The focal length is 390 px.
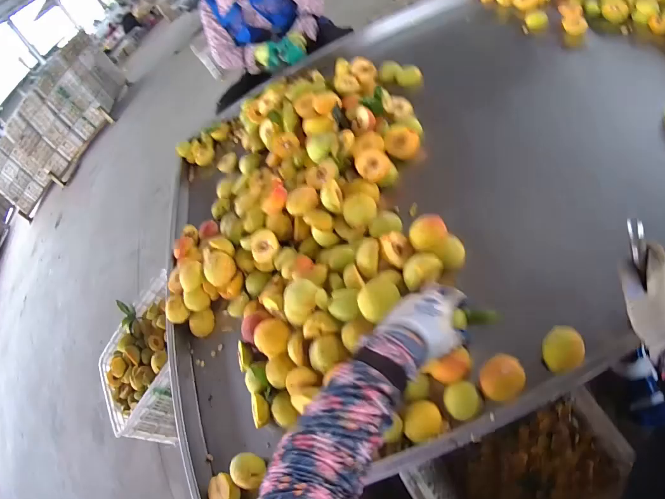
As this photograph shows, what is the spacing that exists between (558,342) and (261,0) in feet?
4.780

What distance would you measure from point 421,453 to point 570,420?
1.640 ft

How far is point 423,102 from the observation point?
0.877 m

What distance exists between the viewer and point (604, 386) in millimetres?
760

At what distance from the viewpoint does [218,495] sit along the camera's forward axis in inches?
23.00

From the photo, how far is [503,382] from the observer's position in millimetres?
459

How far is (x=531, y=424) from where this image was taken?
0.752 meters

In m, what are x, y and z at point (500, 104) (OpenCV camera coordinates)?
(0.358, -0.329, 0.772)

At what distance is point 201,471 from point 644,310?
768 mm

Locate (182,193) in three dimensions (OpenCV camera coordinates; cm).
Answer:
(-49.5, -17.2, 119.3)

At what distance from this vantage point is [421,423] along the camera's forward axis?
1.632 ft

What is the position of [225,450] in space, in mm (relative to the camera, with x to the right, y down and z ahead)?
(-231, 373, 668)

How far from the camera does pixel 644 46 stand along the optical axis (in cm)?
63.9

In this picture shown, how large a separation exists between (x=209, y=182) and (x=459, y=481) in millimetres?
1120

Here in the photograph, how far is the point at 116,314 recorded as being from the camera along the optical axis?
1922 millimetres

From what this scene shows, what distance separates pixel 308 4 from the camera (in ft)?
4.178

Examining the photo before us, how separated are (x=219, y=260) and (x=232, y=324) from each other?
0.441 feet
